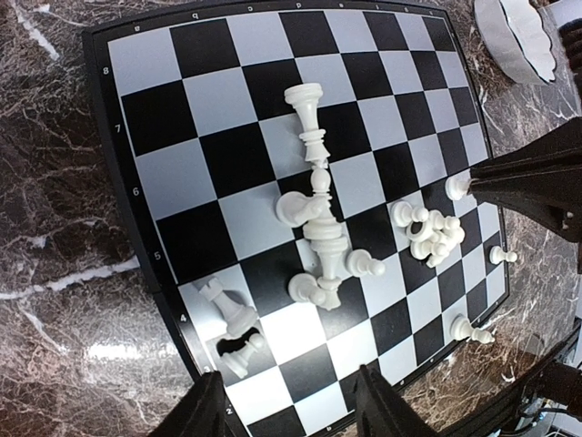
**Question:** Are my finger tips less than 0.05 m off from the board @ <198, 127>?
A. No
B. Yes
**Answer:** A. No

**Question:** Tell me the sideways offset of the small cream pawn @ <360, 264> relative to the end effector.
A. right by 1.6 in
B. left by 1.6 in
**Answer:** A. right by 1.6 in

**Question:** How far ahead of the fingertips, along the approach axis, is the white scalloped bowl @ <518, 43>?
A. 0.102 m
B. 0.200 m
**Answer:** B. 0.200 m

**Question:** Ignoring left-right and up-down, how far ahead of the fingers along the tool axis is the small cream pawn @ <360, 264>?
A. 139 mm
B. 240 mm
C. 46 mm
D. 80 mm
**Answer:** D. 80 mm

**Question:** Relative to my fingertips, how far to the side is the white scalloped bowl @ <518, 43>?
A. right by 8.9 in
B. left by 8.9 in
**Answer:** A. right by 8.9 in

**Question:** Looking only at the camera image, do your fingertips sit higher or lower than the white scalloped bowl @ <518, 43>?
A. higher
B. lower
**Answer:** B. lower

